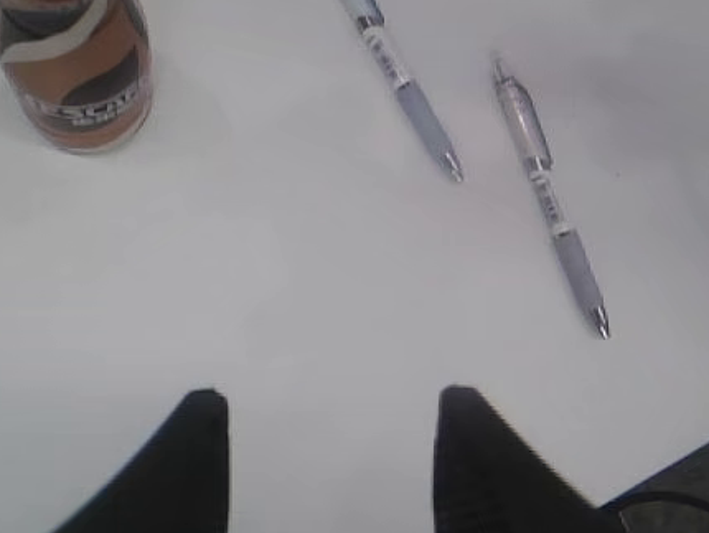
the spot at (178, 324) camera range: 369 mm
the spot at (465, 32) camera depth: 423 mm
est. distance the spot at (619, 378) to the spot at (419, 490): 116 mm
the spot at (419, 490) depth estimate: 384 mm
